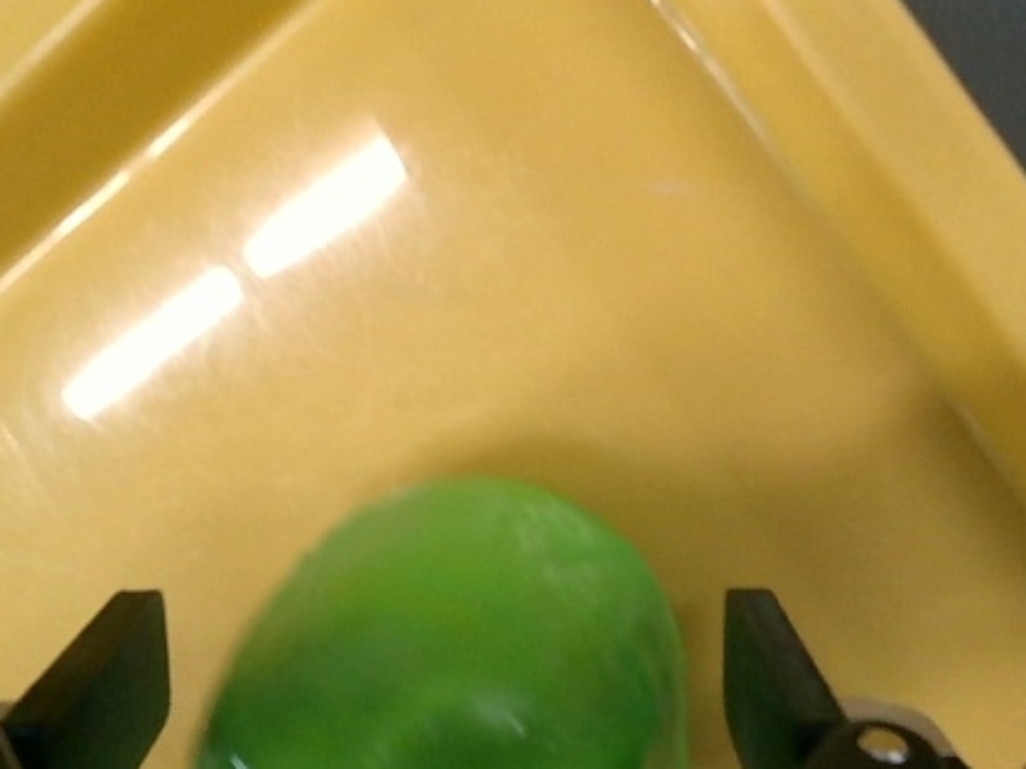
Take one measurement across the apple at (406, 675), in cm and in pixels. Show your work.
Real size ≈ 6.8 cm
Edge pixels: (227, 675), (686, 675)
Size in the image = 686 - 227 = 459 px
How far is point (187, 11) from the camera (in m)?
0.16
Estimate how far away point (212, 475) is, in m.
0.19
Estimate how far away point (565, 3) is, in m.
0.16
